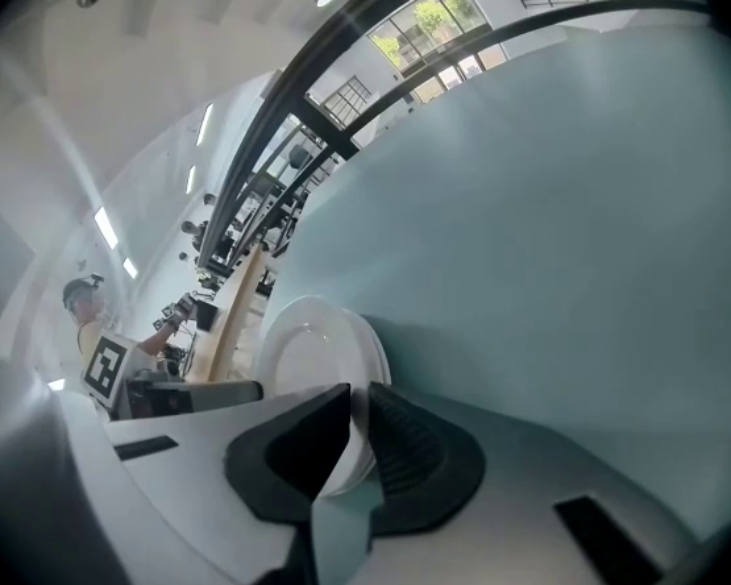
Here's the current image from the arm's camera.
Operator: Is the spot at pixel x=216, y=341 less than 30 cm from the camera?
Robot: No
Operator: How far away does the spot at pixel x=262, y=268 sit from the point where this was shot?
Robot: 84.8 cm
Operator: What is the depth value of the spot at pixel x=412, y=208?
Robot: 18.4 cm
